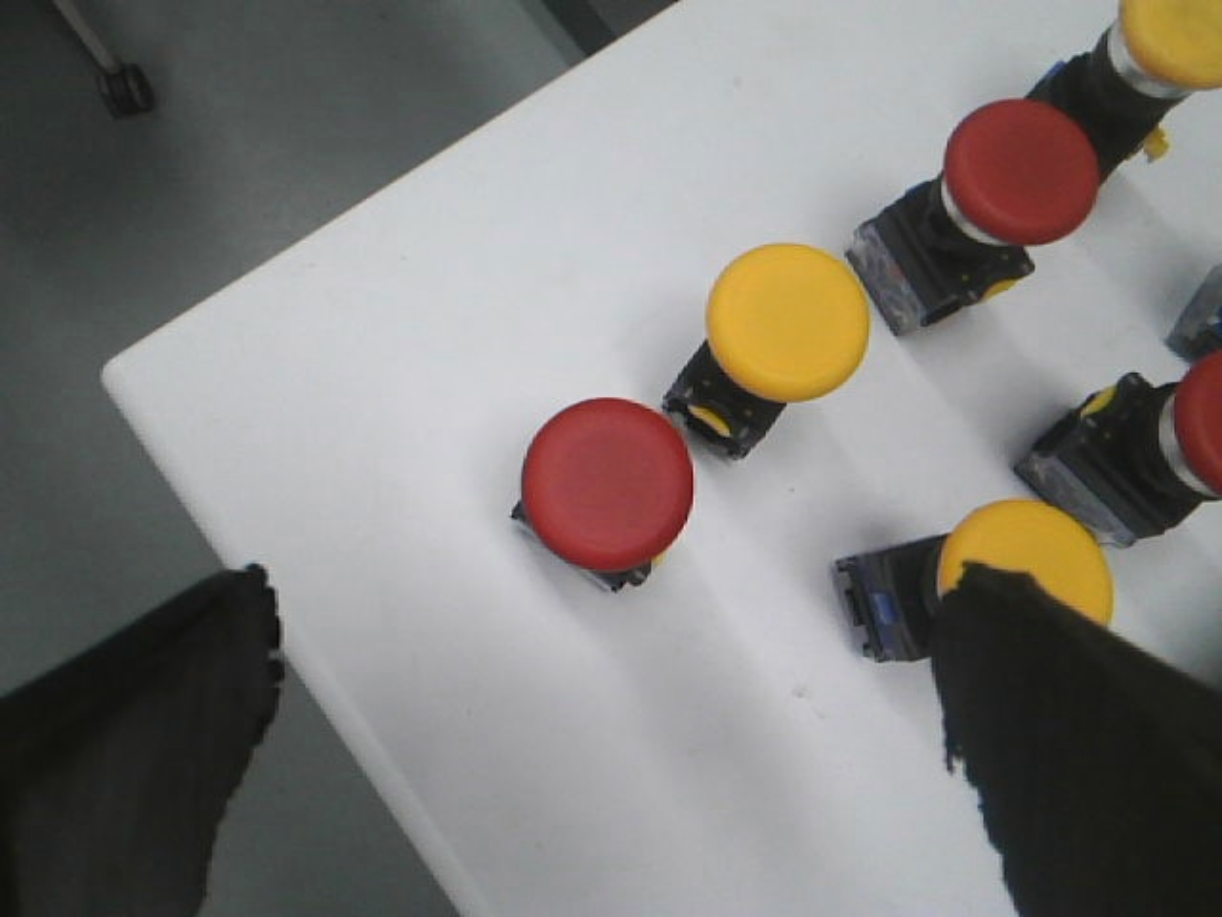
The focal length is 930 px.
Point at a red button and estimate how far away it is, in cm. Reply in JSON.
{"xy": [608, 478], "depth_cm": 20.3}
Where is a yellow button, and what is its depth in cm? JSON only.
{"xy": [787, 316], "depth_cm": 21.5}
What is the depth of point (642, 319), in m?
0.291
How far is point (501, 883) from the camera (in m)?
0.251
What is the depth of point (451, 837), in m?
0.252
